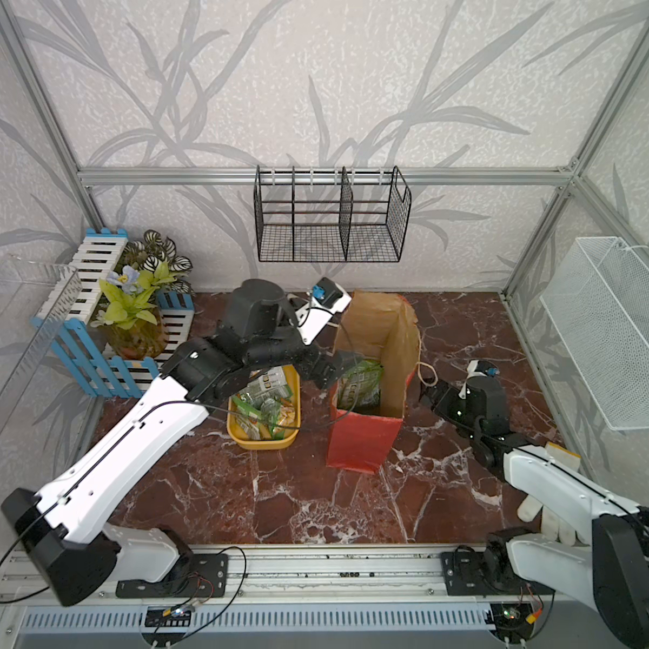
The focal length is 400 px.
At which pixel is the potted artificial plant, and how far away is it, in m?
(133, 313), 0.851 m
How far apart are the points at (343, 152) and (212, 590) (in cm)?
95.8
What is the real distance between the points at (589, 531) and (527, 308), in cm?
89.0
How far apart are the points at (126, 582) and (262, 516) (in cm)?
27.1
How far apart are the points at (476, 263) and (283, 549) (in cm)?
94.8
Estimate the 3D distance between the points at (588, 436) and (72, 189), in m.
1.375
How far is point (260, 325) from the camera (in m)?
0.496
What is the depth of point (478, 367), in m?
0.812
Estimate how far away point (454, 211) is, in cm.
106.5
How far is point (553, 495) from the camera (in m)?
0.533
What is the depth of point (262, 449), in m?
0.911
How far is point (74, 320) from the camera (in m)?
0.787
